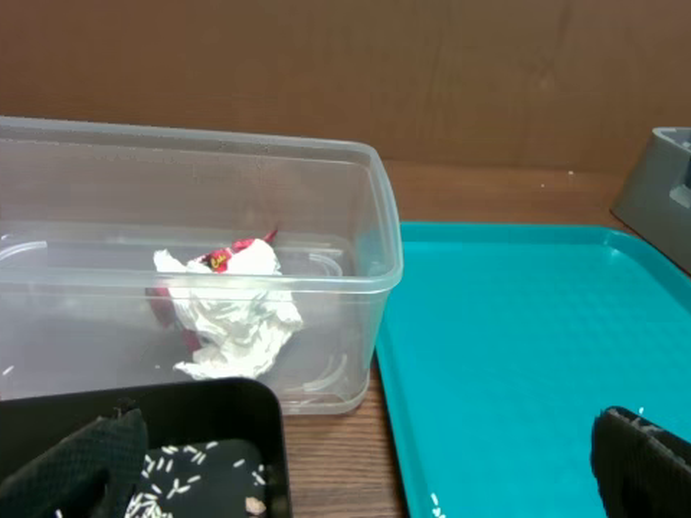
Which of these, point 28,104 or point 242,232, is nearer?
point 242,232

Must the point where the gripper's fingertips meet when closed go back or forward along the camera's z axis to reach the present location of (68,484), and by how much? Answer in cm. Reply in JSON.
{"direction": "back", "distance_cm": 2.1}

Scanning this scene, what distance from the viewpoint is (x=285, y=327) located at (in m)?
0.244

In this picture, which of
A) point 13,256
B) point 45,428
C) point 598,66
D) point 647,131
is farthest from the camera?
point 647,131

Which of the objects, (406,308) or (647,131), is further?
(647,131)

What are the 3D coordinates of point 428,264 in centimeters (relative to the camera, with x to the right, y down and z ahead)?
(7.6, 0.5, 42.5)

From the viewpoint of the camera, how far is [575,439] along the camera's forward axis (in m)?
0.279

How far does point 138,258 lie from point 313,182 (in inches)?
6.13

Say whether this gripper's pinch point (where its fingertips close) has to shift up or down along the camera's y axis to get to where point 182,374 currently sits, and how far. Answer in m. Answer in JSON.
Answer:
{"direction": "down", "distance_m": 0.030}

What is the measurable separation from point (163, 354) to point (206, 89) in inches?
16.00

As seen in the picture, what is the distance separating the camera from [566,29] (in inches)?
21.07

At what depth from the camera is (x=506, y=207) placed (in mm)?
532

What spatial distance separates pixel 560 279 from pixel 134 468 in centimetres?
40.1

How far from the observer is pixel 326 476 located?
0.828 feet

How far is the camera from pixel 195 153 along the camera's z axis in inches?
14.44

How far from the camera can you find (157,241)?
40.7 centimetres

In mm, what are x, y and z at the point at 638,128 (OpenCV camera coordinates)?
(398, -177, 609)

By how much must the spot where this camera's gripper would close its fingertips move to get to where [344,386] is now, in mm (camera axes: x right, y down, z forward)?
(-5, 41, 182)

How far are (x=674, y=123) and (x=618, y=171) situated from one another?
9.1 centimetres

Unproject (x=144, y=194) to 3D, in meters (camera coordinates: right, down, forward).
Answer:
(-0.162, -0.052, 0.386)

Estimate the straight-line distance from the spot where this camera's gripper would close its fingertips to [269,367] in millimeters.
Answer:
173

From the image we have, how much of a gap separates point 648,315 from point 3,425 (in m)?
0.449

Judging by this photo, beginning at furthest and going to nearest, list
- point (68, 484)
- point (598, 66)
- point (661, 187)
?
point (598, 66), point (661, 187), point (68, 484)

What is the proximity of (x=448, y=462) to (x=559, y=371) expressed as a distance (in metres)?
0.118

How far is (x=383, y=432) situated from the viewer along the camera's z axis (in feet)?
0.912

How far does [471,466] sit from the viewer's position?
0.854 feet
